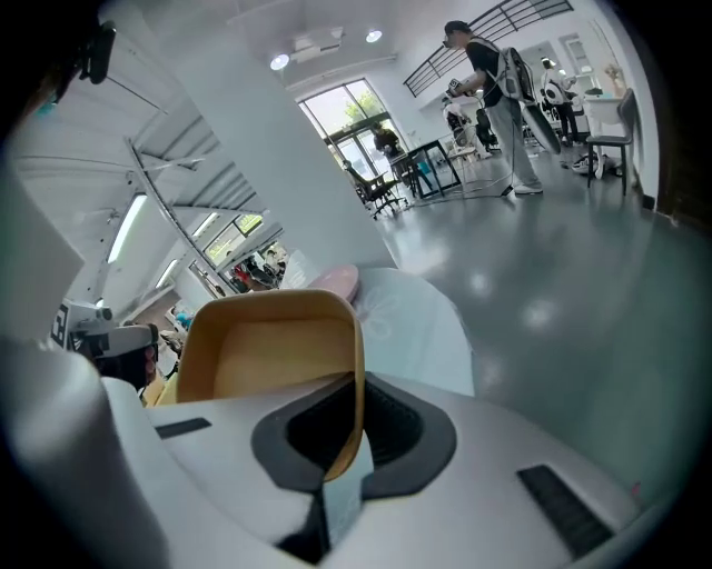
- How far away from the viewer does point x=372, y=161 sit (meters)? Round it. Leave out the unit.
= 4.8
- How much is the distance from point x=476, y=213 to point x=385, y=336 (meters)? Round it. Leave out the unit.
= 1.7
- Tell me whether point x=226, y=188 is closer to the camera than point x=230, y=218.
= yep
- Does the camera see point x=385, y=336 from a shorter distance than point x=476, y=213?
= yep
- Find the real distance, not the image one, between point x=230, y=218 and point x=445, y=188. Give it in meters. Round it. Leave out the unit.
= 5.2
